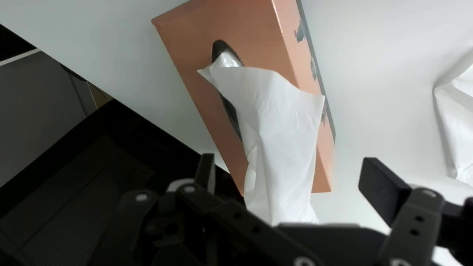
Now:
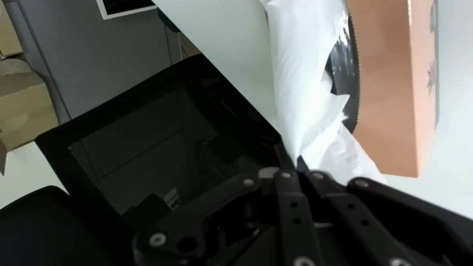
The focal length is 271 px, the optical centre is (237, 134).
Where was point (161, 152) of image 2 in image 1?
[99, 208]
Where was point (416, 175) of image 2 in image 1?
[329, 190]
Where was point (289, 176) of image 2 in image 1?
on the gripper
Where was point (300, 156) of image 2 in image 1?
moved
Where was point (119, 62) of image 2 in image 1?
[16, 113]
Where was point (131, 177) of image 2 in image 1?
[71, 245]
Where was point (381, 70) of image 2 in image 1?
hidden
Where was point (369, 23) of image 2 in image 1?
hidden
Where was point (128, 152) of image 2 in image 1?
[61, 219]
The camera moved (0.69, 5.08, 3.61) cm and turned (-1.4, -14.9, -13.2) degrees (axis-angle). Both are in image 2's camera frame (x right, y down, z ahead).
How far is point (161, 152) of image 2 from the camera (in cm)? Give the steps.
Match in image 1: (99, 208)
Lens distortion: small
With the camera's turn undone = (99, 208) rotated by (1.4, 14.9, 13.2) degrees = (168, 172)
Parallax in y = 172 - 152 = 20 px
Pixels from centre = 172 - 134 = 38 px
Depth = (focal length * move down - pixels from centre * move ahead) / parallax = (271 * 5.08 - 38 * 3.61) / 20 = (1376.68 - 137.18) / 20 = 1239.5 / 20 = 62.0 cm
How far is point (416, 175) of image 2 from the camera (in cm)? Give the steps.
Match in image 1: (329, 190)
Lens distortion: small
With the camera's turn undone = (329, 190) rotated by (1.4, 14.9, 13.2) degrees = (398, 220)
Parallax in y = 220 - 175 = 45 px
Pixels from centre = 220 - 134 = 86 px
Depth = (focal length * move down - pixels from centre * move ahead) / parallax = (271 * 5.08 - 86 * 3.61) / 45 = (1376.68 - 310.46) / 45 = 1066.22 / 45 = 23.7 cm
